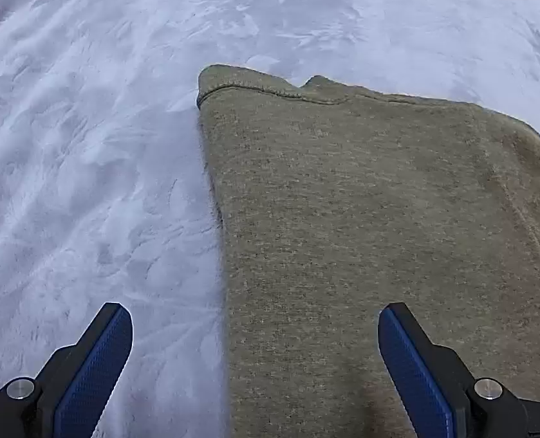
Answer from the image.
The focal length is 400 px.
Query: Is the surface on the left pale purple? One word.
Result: Yes
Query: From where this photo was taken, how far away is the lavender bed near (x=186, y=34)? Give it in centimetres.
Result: 29 cm from the camera.
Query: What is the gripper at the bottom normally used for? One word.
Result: Grasping
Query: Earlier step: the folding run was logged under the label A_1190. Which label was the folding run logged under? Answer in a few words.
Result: A_1190
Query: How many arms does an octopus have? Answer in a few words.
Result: Eight arms
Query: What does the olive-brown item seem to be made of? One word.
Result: Fabric
